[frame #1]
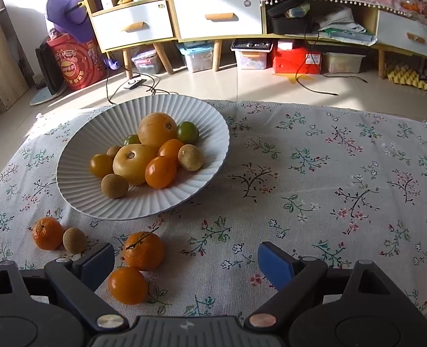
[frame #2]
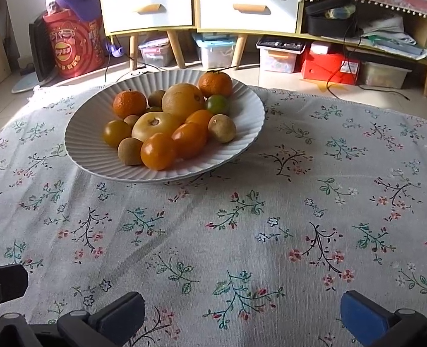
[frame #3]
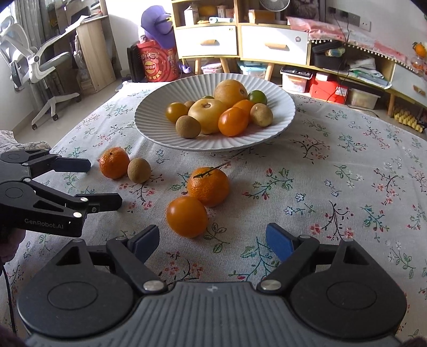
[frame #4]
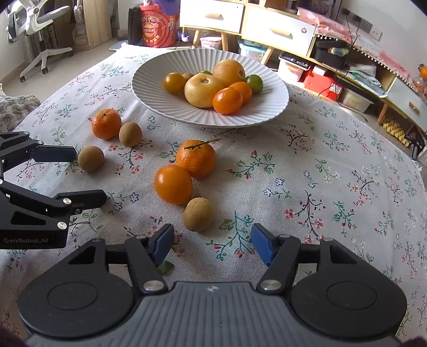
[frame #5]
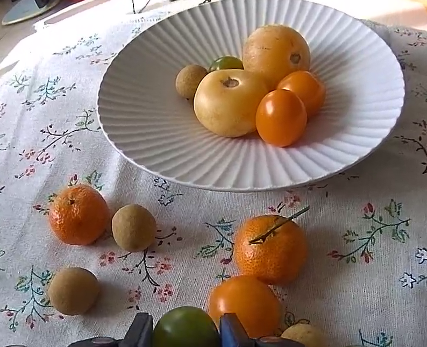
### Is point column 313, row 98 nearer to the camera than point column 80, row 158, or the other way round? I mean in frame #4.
point column 80, row 158

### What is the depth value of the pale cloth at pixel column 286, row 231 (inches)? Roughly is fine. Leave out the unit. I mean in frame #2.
9

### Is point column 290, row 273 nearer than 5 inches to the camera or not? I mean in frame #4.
Yep

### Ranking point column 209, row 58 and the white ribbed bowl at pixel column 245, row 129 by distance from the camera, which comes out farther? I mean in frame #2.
point column 209, row 58

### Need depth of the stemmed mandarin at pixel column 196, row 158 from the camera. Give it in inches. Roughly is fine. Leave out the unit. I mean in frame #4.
7

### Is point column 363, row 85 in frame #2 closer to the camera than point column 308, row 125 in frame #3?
Nope

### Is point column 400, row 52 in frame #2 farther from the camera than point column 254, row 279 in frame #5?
Yep

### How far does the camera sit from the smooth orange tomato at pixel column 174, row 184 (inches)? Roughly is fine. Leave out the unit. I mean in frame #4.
6

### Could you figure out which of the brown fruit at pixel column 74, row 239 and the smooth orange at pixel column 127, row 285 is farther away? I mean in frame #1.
brown fruit

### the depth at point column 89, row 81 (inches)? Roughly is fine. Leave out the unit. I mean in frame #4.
11

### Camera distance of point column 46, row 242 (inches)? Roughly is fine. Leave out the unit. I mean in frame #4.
3

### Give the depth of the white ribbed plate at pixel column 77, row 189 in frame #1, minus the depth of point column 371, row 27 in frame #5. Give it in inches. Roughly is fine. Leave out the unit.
-3

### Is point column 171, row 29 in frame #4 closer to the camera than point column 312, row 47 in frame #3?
Nope

